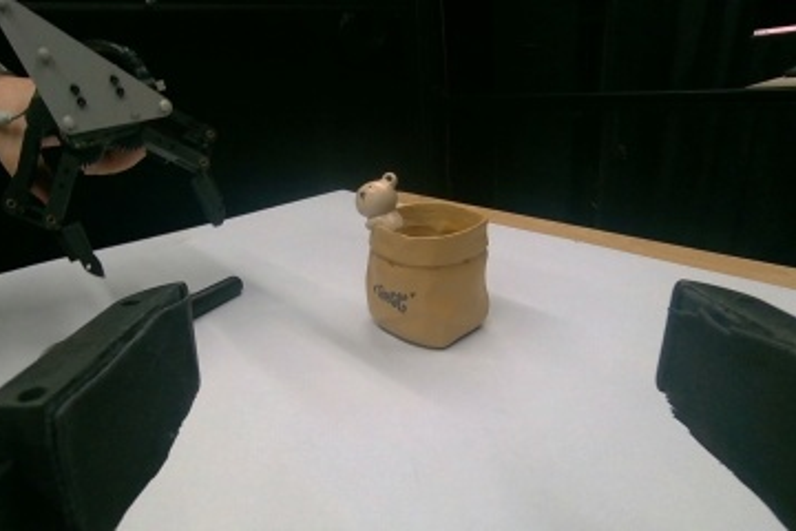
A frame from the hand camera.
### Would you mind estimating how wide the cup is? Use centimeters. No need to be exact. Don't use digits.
eight centimetres

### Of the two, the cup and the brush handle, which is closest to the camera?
the cup

